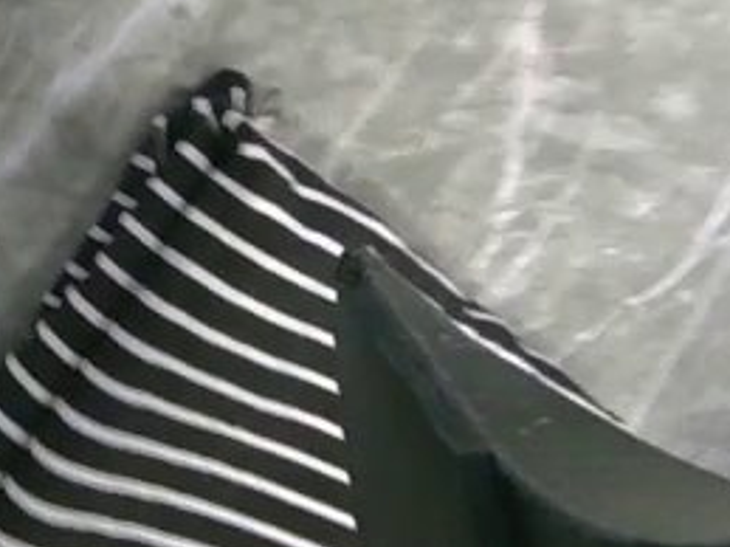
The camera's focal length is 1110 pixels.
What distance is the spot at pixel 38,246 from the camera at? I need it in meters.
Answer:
approximately 0.239 m
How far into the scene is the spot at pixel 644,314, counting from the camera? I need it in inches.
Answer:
approximately 15.5 in
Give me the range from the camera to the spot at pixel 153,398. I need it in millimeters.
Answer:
approximately 261 mm
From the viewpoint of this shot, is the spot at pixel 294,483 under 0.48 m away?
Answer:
yes
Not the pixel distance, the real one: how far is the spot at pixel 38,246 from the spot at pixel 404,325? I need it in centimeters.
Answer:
approximately 14.4 cm
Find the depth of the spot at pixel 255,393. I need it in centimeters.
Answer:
approximately 27.8 cm
